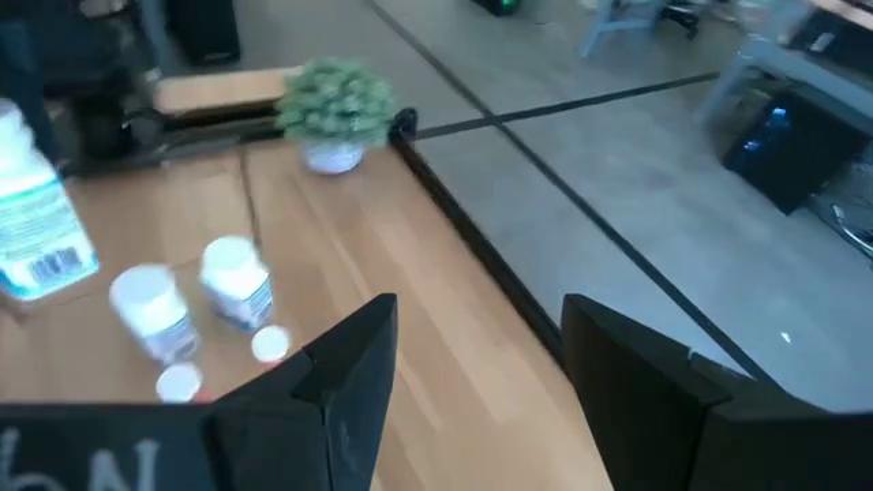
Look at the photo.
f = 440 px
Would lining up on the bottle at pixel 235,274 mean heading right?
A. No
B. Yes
A.
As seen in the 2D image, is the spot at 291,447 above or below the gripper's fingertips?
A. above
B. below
B.
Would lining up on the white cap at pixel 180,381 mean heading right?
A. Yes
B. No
B.
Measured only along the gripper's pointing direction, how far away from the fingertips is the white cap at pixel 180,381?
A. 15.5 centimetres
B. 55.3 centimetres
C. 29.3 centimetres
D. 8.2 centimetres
A.
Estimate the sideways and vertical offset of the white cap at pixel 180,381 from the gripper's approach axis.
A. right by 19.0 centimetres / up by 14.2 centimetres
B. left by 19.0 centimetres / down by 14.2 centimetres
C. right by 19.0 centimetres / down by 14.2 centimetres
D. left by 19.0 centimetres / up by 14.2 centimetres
B.
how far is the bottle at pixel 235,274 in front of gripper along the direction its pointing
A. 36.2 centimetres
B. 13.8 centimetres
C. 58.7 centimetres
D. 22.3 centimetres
D.
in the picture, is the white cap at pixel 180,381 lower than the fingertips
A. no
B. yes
B.
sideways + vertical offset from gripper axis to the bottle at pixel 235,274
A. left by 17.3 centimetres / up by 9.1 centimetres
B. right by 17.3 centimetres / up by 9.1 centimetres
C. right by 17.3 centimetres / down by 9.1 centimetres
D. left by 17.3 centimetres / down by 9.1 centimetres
D.
